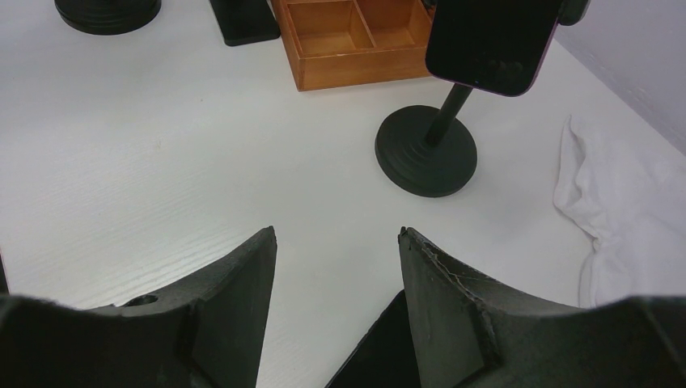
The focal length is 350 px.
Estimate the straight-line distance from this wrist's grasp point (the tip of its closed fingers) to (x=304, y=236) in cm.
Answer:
17.9

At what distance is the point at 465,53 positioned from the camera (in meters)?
0.219

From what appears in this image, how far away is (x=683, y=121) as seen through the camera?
44.0 cm

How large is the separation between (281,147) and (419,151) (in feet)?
0.470

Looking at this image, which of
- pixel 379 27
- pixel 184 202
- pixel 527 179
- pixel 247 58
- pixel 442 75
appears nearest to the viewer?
pixel 442 75

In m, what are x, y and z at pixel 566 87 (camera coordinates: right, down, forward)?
(0.304, -0.145, 0.468)

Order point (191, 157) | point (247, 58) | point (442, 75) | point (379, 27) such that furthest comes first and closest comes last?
point (379, 27), point (247, 58), point (191, 157), point (442, 75)

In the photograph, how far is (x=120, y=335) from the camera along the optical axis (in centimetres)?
4.7

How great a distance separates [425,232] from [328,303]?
0.118 metres

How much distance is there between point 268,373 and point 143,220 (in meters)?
0.172

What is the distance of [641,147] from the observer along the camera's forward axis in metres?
0.431

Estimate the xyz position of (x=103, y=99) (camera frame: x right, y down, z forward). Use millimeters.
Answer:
(-250, -101, 364)

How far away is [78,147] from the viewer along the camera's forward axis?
336 millimetres

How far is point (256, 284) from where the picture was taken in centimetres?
11.2

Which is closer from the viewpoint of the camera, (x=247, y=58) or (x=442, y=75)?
(x=442, y=75)

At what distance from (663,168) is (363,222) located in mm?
376

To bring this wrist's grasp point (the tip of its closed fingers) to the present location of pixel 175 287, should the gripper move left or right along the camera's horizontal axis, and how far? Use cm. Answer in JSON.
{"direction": "left", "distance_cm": 3.9}

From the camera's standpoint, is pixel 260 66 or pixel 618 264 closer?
pixel 618 264

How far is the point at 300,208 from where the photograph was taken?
337mm

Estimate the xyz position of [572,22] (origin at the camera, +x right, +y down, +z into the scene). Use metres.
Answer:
(0.122, -0.092, 0.183)

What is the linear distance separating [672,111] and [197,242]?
1.928ft

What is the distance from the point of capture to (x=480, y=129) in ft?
1.357

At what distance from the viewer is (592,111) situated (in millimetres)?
453

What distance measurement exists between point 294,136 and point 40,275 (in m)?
0.251

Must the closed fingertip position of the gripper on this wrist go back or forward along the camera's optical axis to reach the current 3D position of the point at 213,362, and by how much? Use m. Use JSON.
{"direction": "back", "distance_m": 0.074}

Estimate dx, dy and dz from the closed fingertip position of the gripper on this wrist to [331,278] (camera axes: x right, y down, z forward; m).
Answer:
(-0.007, 0.057, 0.161)
